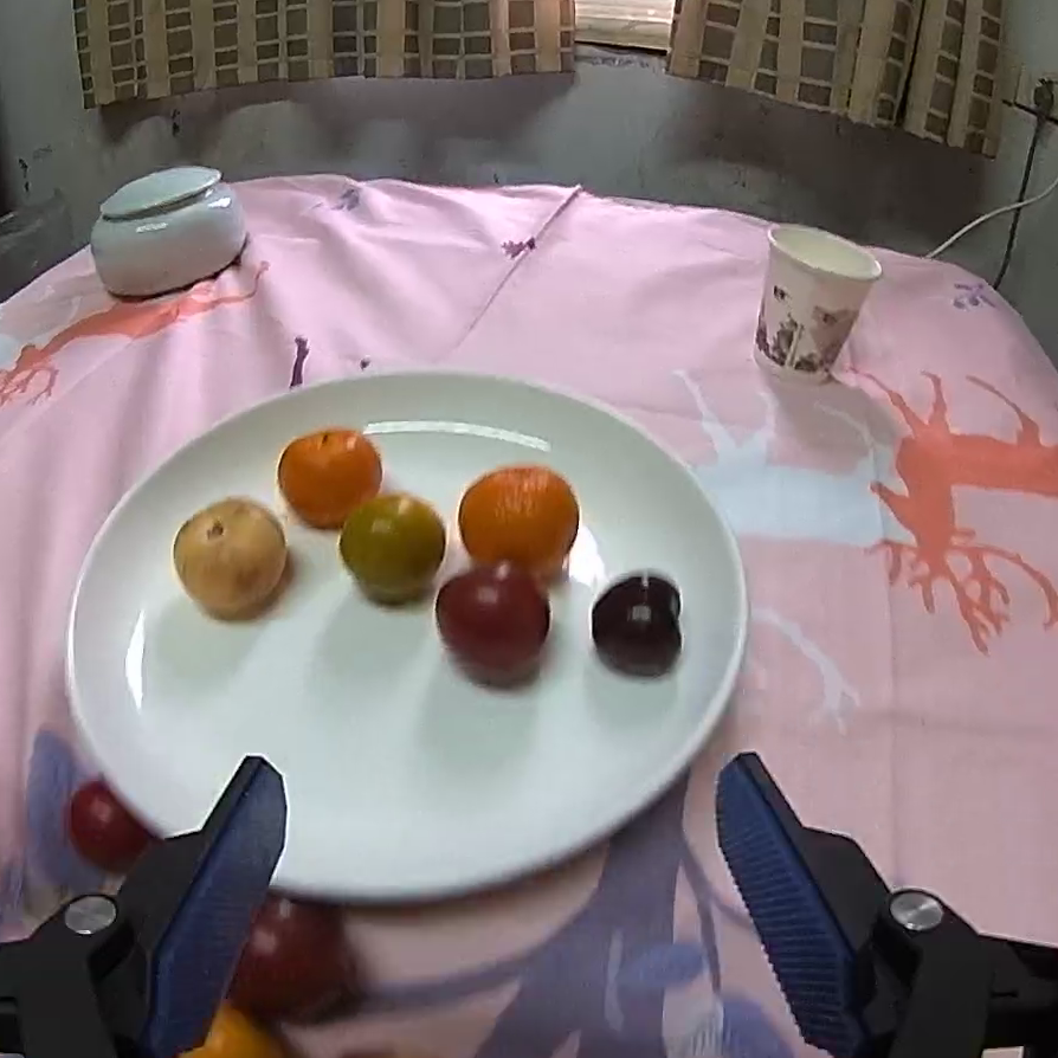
Which would a tape measure from the camera show a smaller reading for, the paper cup or the dark red tomato located at column 103, row 829? the dark red tomato
Consider two statements: the dark red tomato located at column 103, row 829 is to the right of the paper cup, and the dark red tomato located at column 103, row 829 is to the left of the paper cup. Which statement holds, the first claim or the second claim? the second claim
Trading the positions of the dark brown wrinkled fruit located at column 636, row 614 and the dark red tomato located at column 103, row 829, which of them, the dark red tomato located at column 103, row 829 or the dark brown wrinkled fruit located at column 636, row 614, moves to the right? the dark red tomato
Along a one-metre shelf, which could you line up more of, end to end: the plate located at column 426, row 780 or the dark brown wrinkled fruit located at column 636, row 614? the dark brown wrinkled fruit
Sweeping the dark brown wrinkled fruit located at column 636, row 614 farther from the paper cup: fingers go on which side of the dark brown wrinkled fruit located at column 636, row 614, right or left, in the camera view? right
Were the photo printed and hung upside down on a wall, which of the dark brown wrinkled fruit located at column 636, row 614 or the paper cup would be seen nearer the floor? the paper cup
